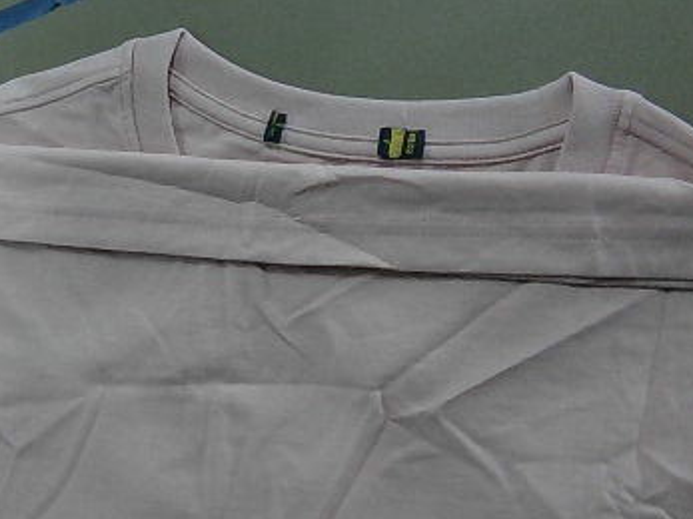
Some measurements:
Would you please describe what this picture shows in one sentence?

A pale, creased shirt lies on a greenish surface, with two small dark labels with yellow markings inside its neck and a bit of blue at the top left corner.

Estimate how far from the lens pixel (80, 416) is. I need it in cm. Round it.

roughly 37cm

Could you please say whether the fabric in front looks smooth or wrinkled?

Wrinkled, with visible creases.

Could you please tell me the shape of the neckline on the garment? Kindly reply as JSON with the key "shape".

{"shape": "rounded"}

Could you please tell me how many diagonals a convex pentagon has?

A convex pentagon has five diagonals.

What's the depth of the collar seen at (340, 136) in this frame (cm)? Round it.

roughly 36cm

